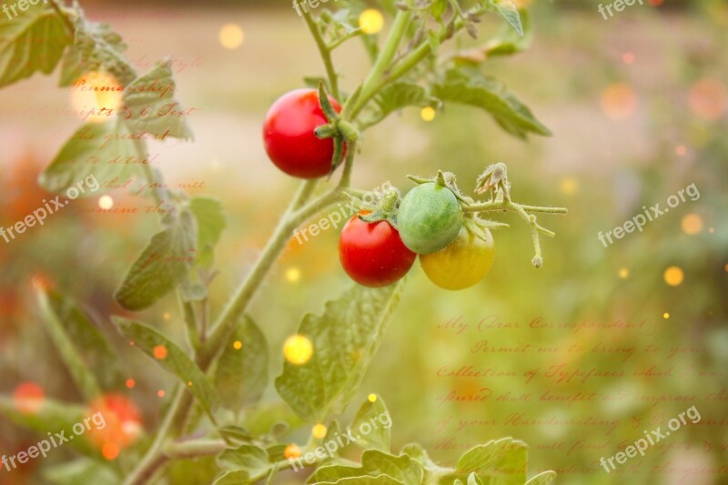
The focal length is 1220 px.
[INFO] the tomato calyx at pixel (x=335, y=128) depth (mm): 341
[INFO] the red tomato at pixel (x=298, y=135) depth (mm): 347
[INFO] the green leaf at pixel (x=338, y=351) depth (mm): 372
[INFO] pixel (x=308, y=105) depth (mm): 351
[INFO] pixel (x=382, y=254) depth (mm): 329
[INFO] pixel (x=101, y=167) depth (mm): 397
